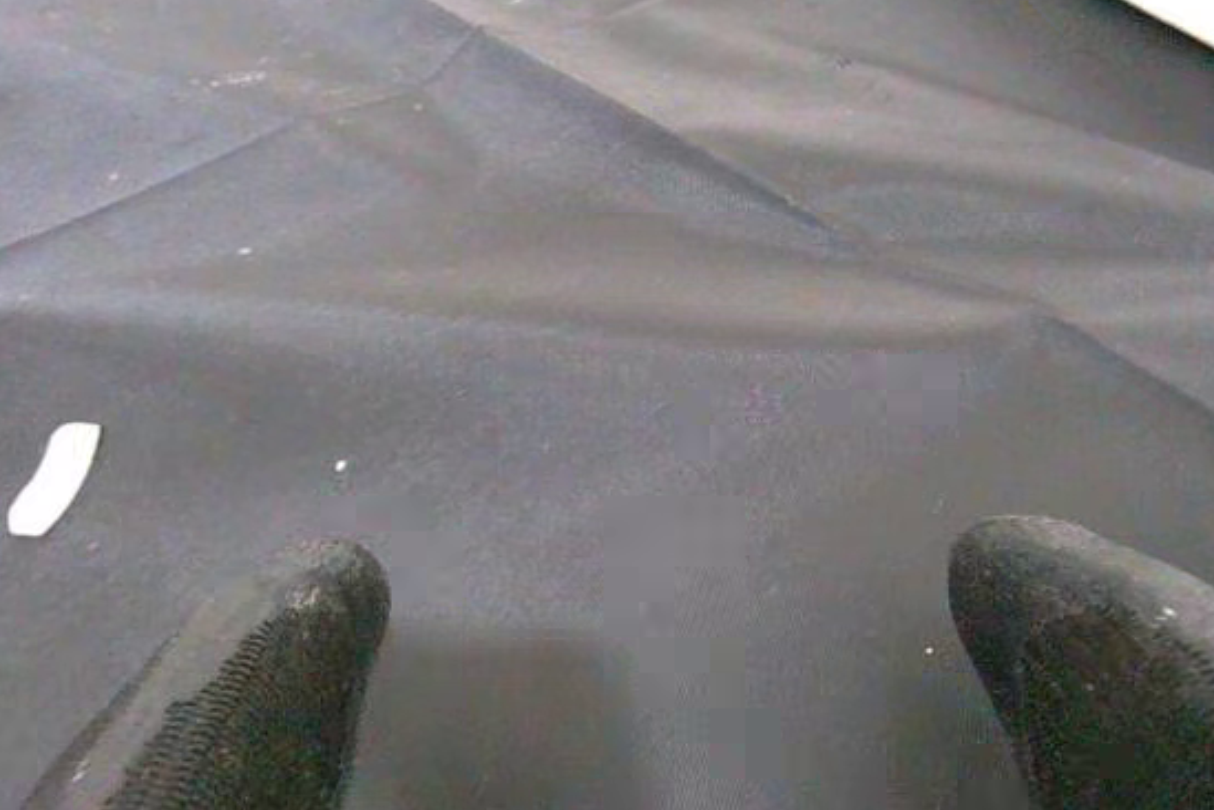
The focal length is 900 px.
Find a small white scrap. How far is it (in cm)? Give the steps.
Position in the image: (51, 481)
Opposite edges: (23, 536), (87, 424)
Apparent size = √((87 - 23)² + (536 - 424)²) = 129 px
Real size ≈ 2.1 cm
Distance = focal length · real size / apparent size = 900 · 2.1 / 129 = 14.7 cm
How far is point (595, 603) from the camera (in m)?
0.133
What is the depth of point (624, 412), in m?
0.150
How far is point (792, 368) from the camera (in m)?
0.153
